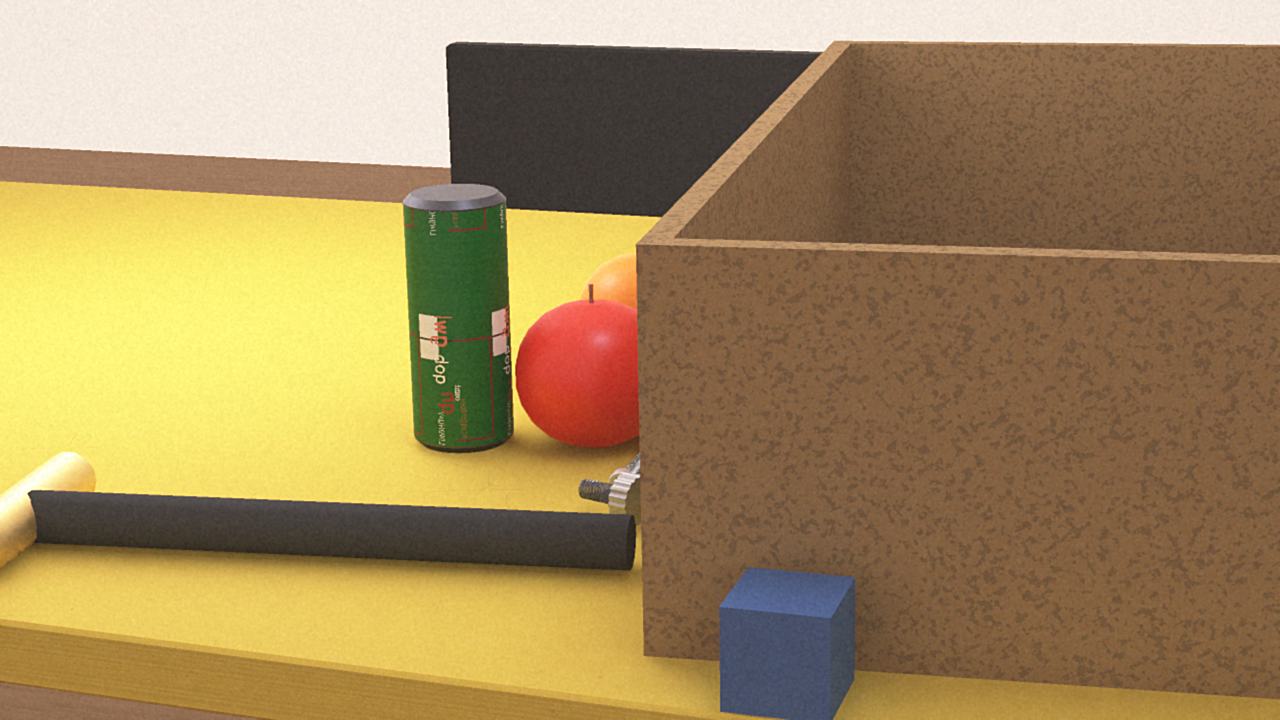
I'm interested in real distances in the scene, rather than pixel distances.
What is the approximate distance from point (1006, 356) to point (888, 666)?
0.14 metres

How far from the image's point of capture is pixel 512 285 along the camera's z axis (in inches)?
59.24

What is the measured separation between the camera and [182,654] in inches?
35.81

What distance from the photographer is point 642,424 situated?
861 mm

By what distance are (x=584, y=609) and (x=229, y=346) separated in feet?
1.64

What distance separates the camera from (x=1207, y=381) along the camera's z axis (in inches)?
31.89

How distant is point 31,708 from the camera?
2.67 metres

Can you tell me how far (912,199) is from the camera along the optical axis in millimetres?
1411

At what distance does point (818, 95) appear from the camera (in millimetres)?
1250

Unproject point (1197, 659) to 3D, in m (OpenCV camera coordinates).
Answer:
(0.213, 0.114, 0.839)

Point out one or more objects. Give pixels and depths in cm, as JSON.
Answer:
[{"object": "can", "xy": [459, 317], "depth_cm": 112.4}, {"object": "bolt", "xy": [615, 494], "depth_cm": 102.9}]

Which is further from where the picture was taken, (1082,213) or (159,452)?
(1082,213)

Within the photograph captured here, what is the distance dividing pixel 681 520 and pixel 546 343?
271 millimetres

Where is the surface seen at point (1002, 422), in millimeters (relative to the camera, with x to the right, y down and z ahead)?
(137, 24, 831)

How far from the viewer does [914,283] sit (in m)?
0.82

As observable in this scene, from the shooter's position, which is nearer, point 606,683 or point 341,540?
point 606,683

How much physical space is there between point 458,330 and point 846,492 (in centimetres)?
33.1

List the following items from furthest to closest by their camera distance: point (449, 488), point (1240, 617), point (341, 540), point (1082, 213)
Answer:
point (1082, 213), point (449, 488), point (341, 540), point (1240, 617)
